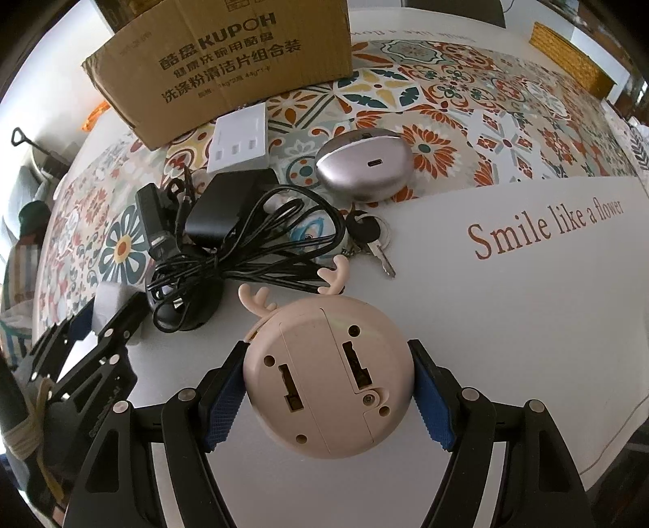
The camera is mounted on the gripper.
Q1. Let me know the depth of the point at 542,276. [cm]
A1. 12.5 cm, roughly.

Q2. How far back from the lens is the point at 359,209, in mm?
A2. 152 mm from the camera.

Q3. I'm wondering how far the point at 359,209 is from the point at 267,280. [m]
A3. Straight line: 0.074 m.

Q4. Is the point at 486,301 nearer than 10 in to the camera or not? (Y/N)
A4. Y.

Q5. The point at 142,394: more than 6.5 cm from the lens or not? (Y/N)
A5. Y.

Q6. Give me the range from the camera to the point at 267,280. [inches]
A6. Somewhere near 4.7 in.

